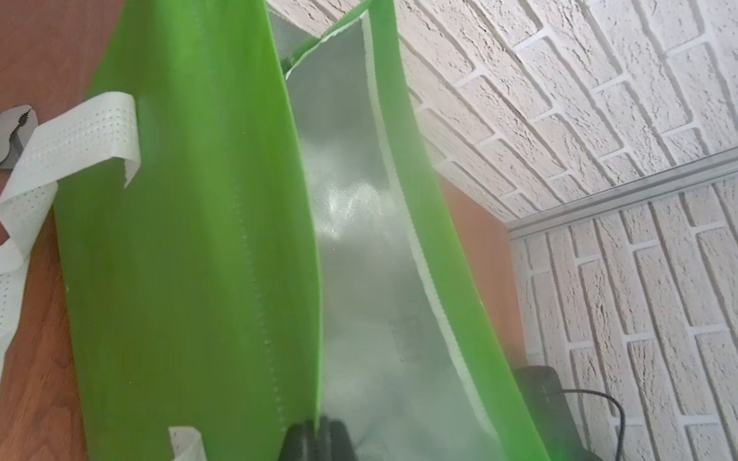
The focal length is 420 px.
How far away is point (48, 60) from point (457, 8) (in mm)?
466

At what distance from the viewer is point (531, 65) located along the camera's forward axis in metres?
0.632

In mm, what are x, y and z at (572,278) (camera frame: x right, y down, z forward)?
(396, 86, 915)

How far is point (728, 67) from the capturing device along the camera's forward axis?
0.637 m

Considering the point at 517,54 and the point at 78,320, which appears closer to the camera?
the point at 78,320

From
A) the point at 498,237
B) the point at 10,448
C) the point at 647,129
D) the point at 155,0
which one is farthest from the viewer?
the point at 498,237

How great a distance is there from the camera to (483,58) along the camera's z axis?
0.619 meters

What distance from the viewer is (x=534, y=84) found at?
66.3 cm

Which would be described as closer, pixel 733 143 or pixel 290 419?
pixel 290 419

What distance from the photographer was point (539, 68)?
2.082 ft

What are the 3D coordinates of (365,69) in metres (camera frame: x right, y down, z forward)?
(-0.002, -0.057, 0.157)

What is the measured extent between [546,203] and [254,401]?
91.4 cm

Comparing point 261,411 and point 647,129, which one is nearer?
point 261,411

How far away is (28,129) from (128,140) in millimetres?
206

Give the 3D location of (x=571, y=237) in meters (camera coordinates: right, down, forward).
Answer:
(0.410, 0.010, 0.943)

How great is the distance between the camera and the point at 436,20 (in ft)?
1.857

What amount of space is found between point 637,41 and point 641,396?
53.1 cm

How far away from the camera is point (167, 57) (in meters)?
0.143

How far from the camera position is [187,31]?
14.0cm

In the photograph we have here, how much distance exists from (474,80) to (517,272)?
47.4 cm

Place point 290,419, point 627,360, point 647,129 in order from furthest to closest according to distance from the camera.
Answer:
1. point 627,360
2. point 647,129
3. point 290,419

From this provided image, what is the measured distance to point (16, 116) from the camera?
27.8cm

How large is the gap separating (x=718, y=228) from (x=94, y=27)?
3.144ft
